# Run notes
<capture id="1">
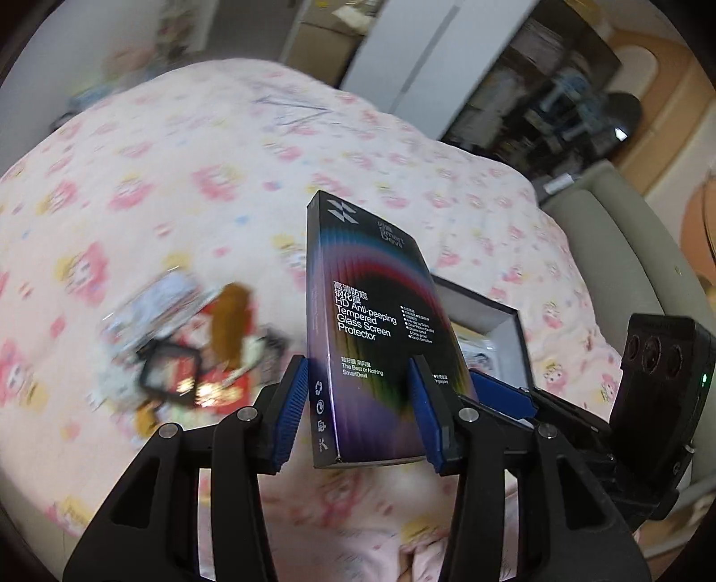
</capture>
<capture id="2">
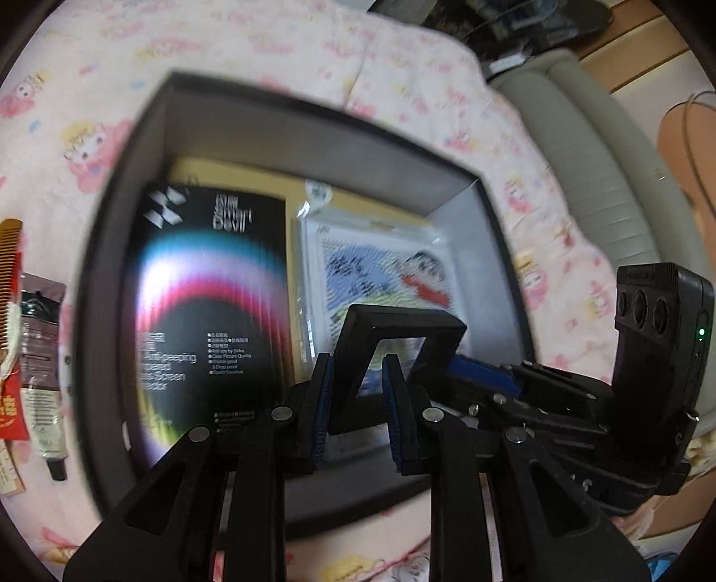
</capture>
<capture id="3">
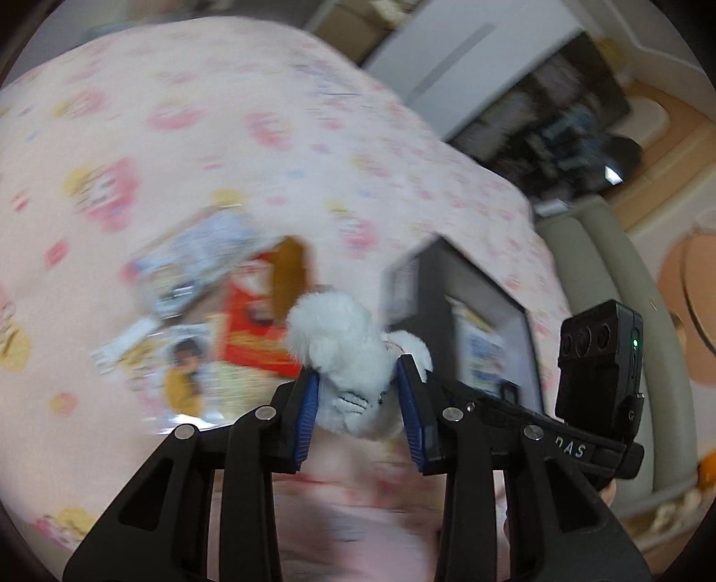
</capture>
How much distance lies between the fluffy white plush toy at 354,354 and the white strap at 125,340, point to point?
20.5 centimeters
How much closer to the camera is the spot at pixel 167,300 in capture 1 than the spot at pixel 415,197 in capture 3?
30.9 centimeters
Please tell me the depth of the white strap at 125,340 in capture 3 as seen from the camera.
17.1 centimeters
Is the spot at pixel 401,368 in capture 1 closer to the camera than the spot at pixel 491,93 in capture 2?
yes
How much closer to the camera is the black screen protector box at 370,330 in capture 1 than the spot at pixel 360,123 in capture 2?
4.7 centimeters
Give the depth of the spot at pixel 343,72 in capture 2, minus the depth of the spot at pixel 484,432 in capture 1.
27.9 centimeters
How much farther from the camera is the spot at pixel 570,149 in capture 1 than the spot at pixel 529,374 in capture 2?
122.5 centimeters
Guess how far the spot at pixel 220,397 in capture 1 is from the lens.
26.0 centimeters
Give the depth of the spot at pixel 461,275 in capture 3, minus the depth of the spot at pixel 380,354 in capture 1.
30.0 centimeters
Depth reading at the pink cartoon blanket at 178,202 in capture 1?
35.2 centimeters
